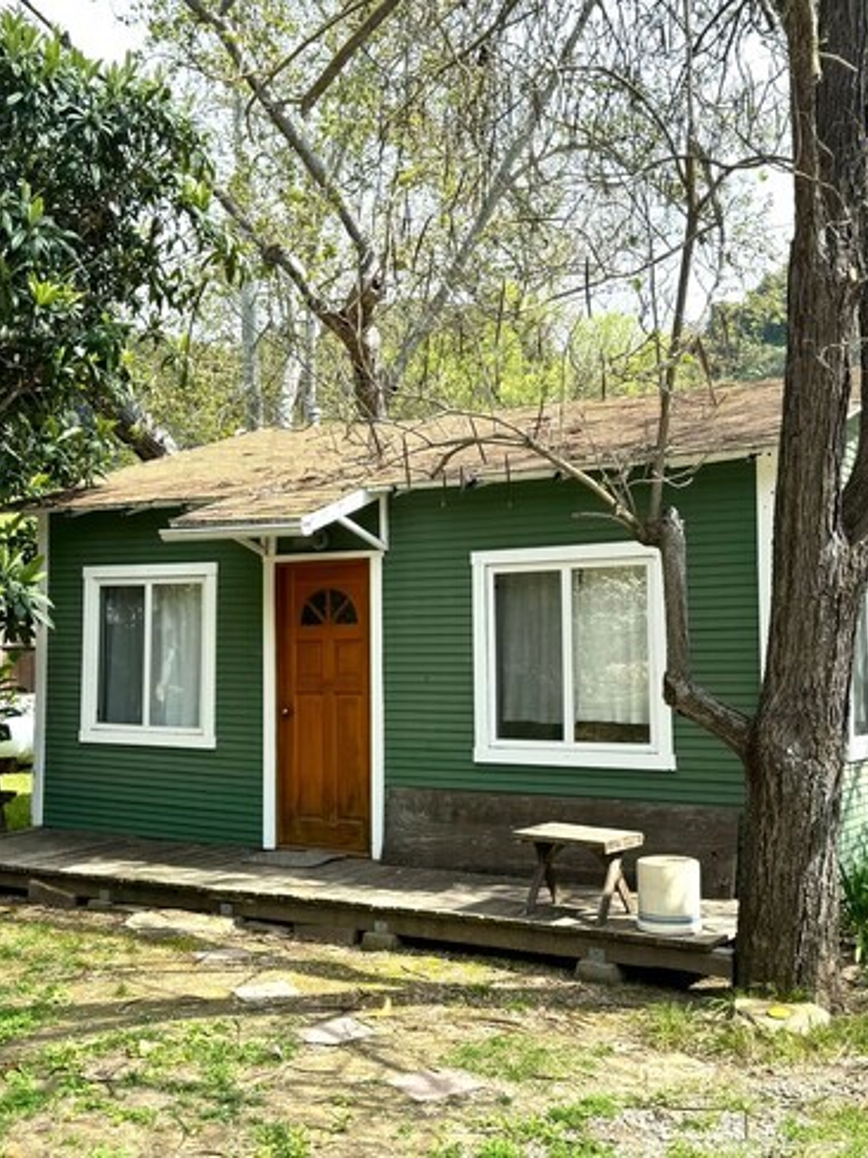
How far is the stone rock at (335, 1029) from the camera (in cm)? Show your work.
Edge pixels: (302, 1041), (366, 1025)
Actual size ~ 31.9 cm
Size in pixels = sqrt((366 - 302)**2 + (1041 - 1025)**2) = 66 px
Focal length ~ 1240 px
Depth = focal length * actual size / size in pixels = 1240 * 31.9 / 66 = 599.3 cm
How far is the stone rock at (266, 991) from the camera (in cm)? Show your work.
Edge pixels: (233, 995), (297, 989)
Actual size ~ 34.4 cm
Size in pixels = sqrt((297 - 233)**2 + (995 - 989)**2) = 64 px
Depth = focal length * actual size / size in pixels = 1240 * 34.4 / 64 = 666.5 cm
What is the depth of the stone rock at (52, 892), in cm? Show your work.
Edge pixels: (26, 889), (78, 902)
Actual size ~ 39.1 cm
Size in pixels = sqrt((78 - 26)**2 + (902 - 889)**2) = 54 px
Depth = focal length * actual size / size in pixels = 1240 * 39.1 / 54 = 897.9 cm
